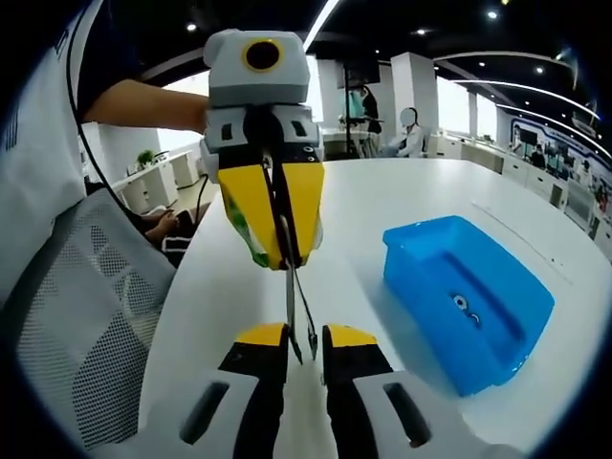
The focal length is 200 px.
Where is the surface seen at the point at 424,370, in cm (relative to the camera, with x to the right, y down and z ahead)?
(8.9, 10.4, 10.9)

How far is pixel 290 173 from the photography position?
0.386 feet

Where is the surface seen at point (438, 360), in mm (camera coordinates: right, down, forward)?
(104, 100, 112)

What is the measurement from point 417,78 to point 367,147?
2.670 m

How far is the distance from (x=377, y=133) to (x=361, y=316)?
247.2 centimetres

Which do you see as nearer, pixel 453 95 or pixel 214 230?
pixel 214 230

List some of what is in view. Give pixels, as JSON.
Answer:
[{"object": "tweezers", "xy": [289, 288]}]

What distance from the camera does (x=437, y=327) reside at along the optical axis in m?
0.118

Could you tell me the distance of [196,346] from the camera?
140mm

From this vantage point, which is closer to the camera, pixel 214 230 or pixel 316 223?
pixel 316 223

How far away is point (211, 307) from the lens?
0.181 m

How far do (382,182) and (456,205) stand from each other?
19.3 centimetres

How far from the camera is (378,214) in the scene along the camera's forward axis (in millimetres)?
324

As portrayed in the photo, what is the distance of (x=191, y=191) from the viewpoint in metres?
3.208

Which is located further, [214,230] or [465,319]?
[214,230]

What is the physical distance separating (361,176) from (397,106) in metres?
4.352

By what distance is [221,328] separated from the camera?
0.160m

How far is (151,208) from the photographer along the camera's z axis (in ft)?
8.810
